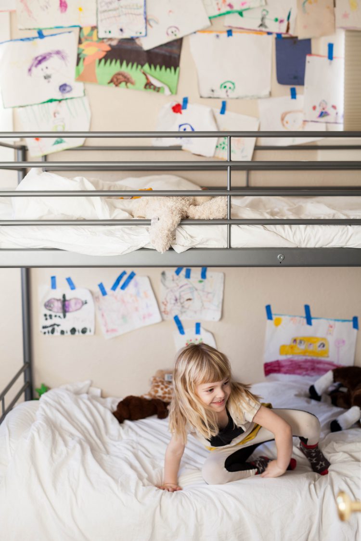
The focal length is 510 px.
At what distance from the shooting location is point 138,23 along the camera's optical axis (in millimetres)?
2283

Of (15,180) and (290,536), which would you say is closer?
(290,536)

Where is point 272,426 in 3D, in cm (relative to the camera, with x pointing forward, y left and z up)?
(166, -30, -51)

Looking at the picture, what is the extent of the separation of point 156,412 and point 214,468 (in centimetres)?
66

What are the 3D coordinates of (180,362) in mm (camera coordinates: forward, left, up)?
(1659, 1, -298)

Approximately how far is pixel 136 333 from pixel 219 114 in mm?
1110

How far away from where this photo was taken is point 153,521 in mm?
1537

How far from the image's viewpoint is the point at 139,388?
2547mm

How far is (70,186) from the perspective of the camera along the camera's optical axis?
5.41ft

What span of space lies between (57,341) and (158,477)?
0.97 metres

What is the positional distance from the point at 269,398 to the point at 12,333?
1.26m

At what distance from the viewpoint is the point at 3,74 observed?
7.59 ft

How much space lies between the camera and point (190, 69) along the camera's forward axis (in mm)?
2336

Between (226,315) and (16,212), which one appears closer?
(16,212)

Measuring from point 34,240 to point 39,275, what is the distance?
35.1 inches

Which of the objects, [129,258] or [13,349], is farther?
[13,349]

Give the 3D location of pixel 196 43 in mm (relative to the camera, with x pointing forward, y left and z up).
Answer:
(2314, -73, 1026)

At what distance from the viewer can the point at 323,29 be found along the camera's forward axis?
2.31m

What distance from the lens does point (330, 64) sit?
2336 mm

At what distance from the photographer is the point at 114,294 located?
247 centimetres

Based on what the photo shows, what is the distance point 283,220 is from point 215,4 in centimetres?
126
